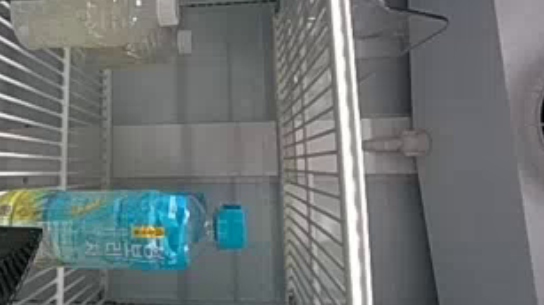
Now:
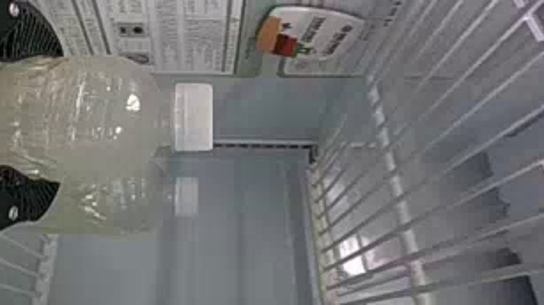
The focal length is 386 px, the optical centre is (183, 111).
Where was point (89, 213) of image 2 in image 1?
[130, 55]
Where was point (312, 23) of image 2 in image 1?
out of view
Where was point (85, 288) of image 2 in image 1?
[132, 103]
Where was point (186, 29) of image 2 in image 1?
out of view
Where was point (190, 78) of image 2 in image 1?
out of view
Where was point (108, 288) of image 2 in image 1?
[147, 102]
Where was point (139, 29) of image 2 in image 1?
out of view
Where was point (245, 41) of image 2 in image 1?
out of view
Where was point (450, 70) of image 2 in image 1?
out of view
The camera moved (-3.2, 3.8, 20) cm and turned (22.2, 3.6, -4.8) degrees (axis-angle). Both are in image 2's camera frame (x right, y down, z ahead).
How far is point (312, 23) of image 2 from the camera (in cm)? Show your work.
Match in image 1: out of view, so can't triangulate
Depth by eye ≈ 26.1 cm
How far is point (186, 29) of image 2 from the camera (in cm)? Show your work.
Match in image 1: out of view, so can't triangulate
Depth by eye ≈ 27.9 cm
